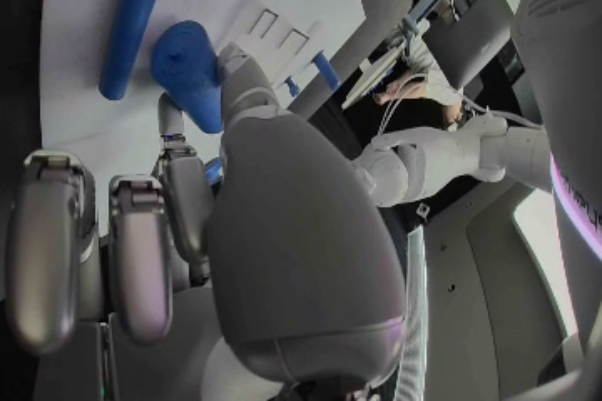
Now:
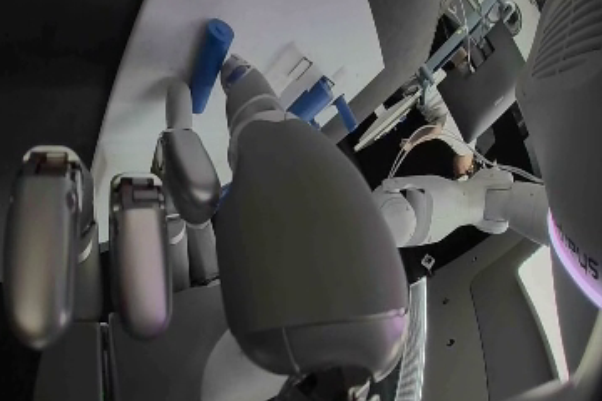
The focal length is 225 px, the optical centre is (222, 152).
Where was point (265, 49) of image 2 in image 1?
[217, 6]
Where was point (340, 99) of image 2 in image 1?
[319, 56]
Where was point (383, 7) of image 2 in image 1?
out of view
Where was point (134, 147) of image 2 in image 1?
[84, 144]
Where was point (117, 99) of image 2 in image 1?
[47, 96]
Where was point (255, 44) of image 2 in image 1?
[202, 1]
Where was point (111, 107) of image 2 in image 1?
[43, 107]
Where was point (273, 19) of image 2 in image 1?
out of view
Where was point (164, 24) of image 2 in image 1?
out of view
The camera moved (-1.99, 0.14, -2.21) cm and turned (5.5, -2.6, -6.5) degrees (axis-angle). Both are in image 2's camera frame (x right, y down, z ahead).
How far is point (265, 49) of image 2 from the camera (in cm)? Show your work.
Match in image 1: (217, 6)
Lens distortion: too large to triangulate
Estimated depth ≈ 14.9 cm
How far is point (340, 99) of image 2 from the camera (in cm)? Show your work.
Match in image 1: (319, 56)
Lens distortion: too large to triangulate
Estimated depth ≈ 28.8 cm
